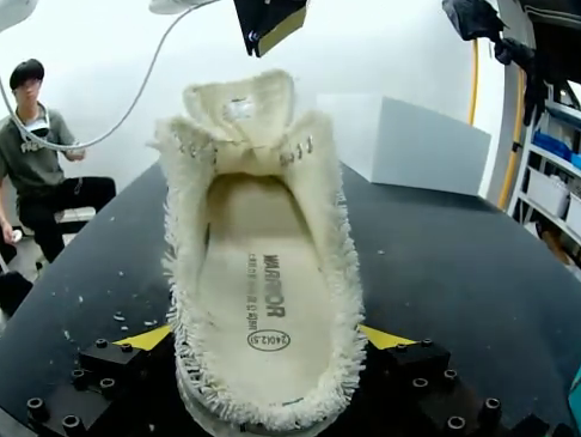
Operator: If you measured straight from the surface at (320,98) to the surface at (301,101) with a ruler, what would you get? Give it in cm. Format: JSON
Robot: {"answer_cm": 90.5}
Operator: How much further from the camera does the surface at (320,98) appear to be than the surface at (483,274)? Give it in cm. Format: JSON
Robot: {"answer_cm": 42.7}
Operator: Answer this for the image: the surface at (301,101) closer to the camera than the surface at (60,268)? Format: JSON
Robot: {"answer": false}
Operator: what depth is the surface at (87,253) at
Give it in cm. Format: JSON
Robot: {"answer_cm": 16.3}
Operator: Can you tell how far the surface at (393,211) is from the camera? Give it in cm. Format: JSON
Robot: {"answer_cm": 29.5}
